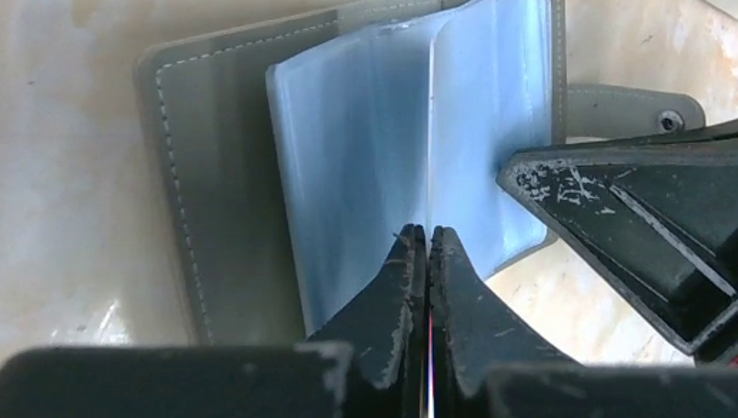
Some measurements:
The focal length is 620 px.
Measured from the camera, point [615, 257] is 19.2 cm away.
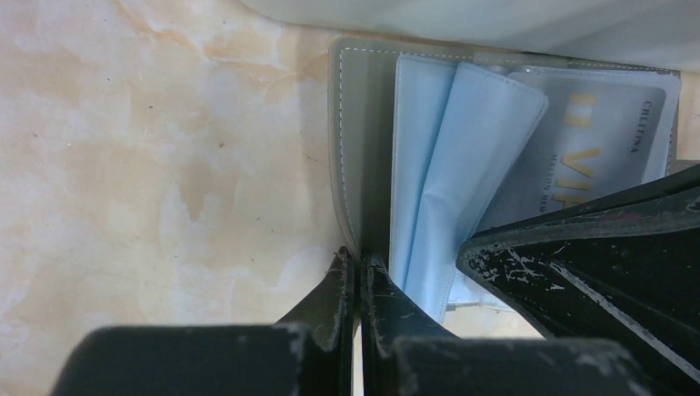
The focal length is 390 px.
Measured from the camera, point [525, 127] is 13.3 cm away.
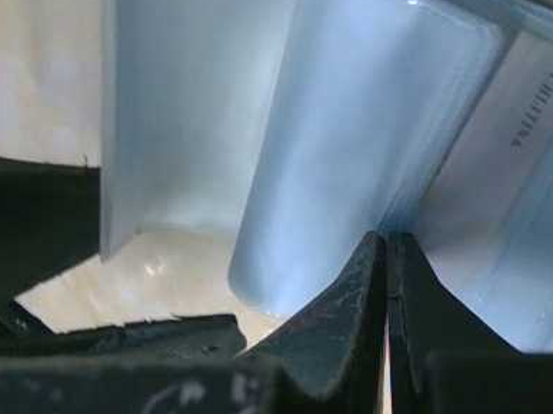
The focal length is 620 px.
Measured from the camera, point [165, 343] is 14.9 cm away.
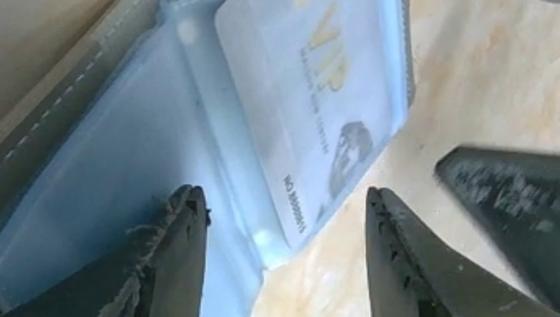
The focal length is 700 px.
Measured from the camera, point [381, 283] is 12.0 cm away.
